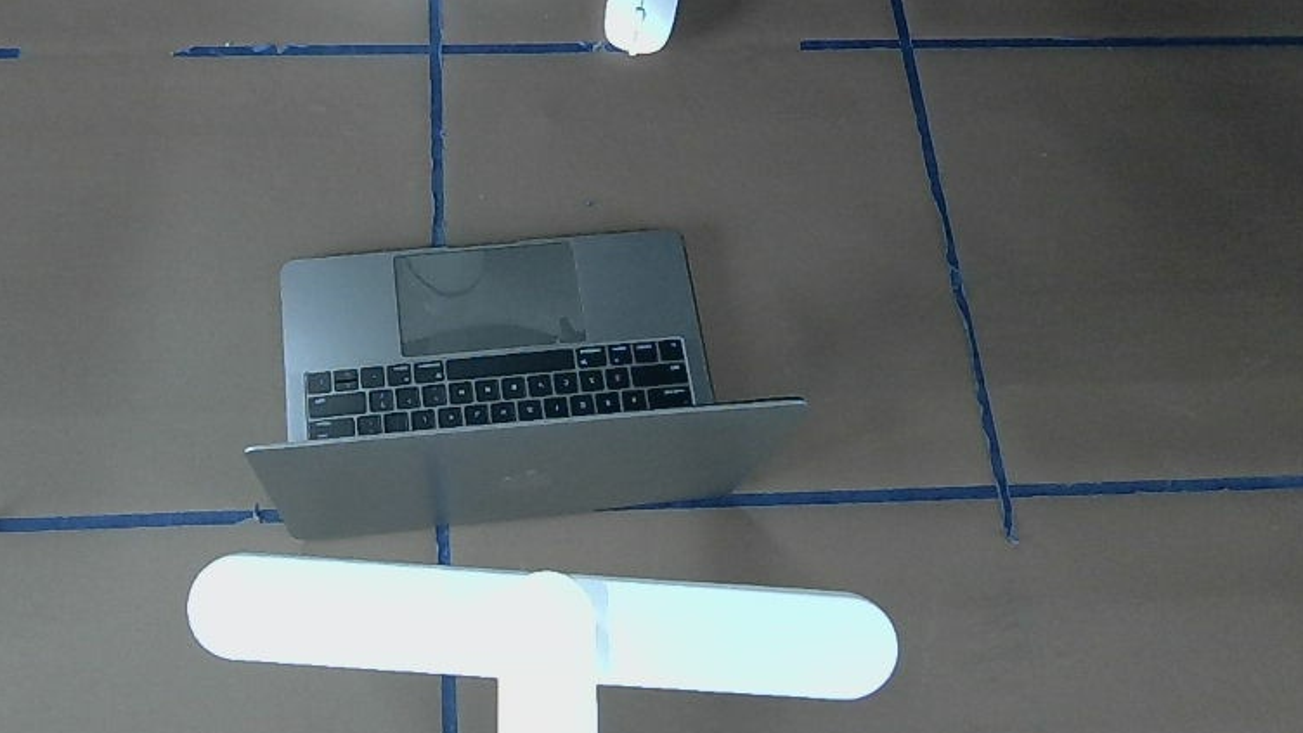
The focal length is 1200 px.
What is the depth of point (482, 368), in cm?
87.5
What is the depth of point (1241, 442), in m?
0.884
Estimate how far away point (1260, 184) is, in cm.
97.5
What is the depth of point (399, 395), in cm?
85.7
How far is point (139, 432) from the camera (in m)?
0.849
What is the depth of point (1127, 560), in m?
0.845
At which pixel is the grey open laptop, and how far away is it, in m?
(382, 409), 0.852 m
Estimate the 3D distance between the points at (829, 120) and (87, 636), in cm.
69.0
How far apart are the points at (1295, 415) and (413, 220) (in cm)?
67.9
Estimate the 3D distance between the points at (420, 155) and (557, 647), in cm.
57.9
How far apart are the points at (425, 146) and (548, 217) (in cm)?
11.8
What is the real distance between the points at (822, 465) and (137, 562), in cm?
48.2
